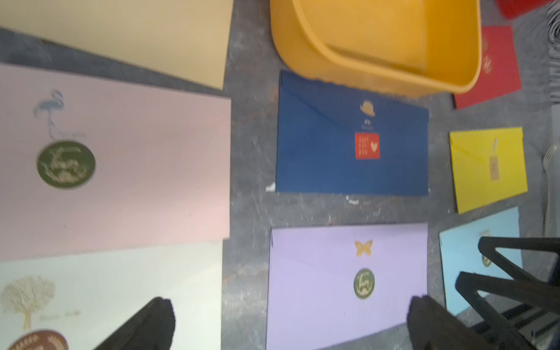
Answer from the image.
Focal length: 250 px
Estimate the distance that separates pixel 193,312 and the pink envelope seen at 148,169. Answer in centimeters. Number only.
10.8
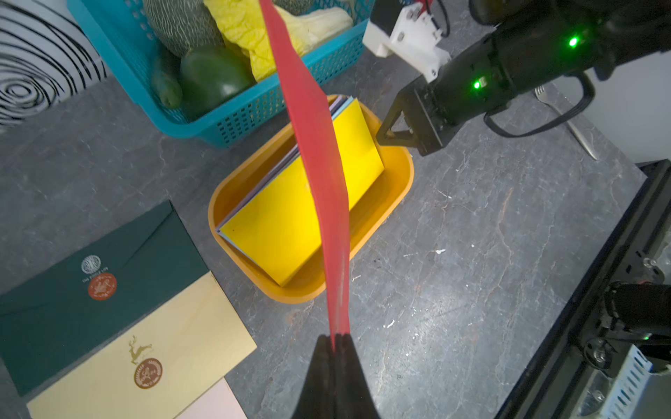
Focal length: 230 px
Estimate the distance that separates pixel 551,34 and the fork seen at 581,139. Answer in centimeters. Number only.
42.9
